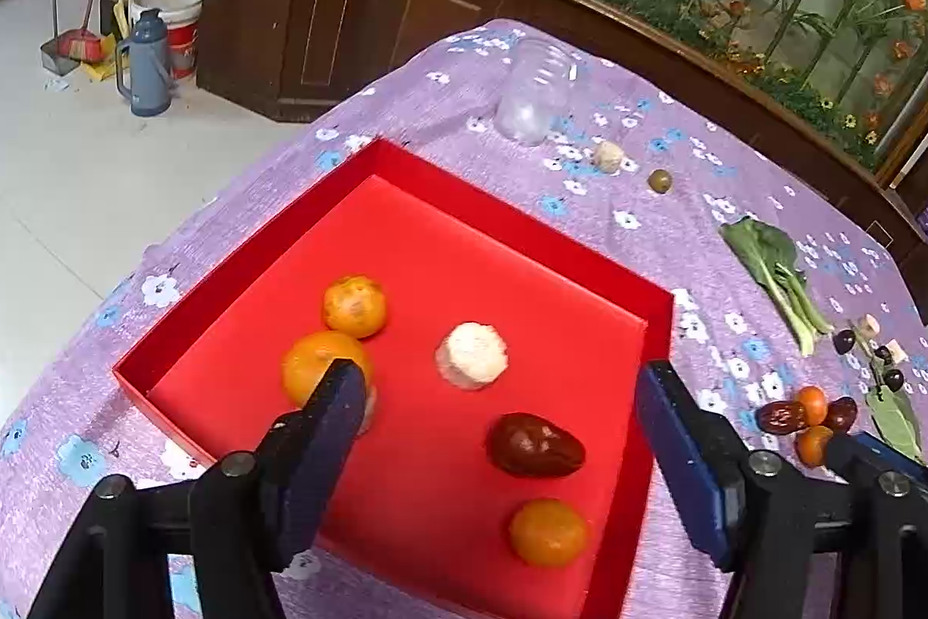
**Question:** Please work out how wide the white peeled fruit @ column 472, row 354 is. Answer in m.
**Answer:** 0.036 m

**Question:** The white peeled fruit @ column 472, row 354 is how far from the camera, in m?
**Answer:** 0.234 m

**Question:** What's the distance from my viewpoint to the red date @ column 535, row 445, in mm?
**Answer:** 203 mm

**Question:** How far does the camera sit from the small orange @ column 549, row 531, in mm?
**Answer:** 176 mm

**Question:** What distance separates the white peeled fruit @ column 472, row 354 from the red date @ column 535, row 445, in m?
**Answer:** 0.056 m

